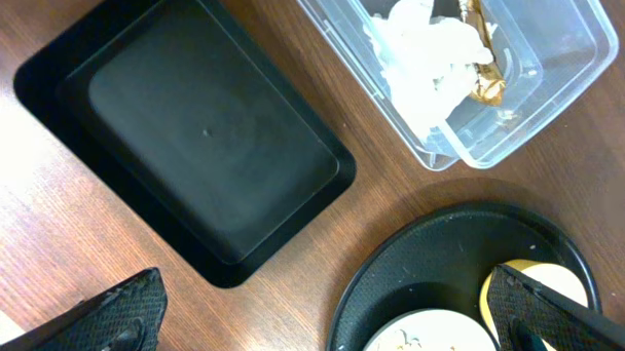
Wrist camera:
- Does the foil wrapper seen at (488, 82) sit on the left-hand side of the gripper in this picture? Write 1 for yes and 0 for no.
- 0
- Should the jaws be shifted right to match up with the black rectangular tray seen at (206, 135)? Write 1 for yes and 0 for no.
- 0
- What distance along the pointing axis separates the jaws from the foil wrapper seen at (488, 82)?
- 11.7 inches
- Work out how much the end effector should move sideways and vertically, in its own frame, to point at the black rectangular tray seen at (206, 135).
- 5.1 inches to the left and 2.0 inches down
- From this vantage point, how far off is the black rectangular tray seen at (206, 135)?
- 13.6 inches
